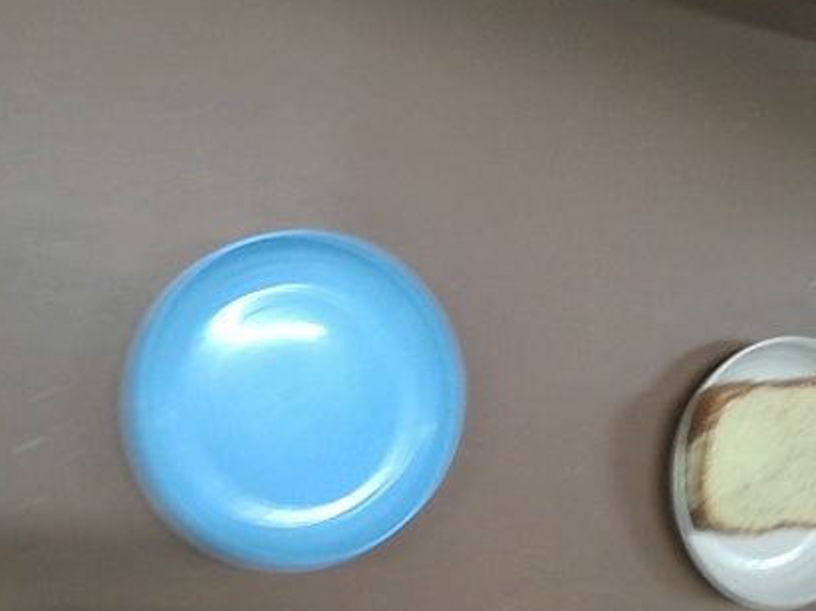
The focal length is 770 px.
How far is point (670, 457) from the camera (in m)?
0.559
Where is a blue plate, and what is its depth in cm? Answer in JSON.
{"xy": [292, 391], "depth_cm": 47.2}
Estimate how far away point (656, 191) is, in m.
0.553
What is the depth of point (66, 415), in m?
0.442
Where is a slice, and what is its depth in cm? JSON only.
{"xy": [761, 439], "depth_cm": 54.0}
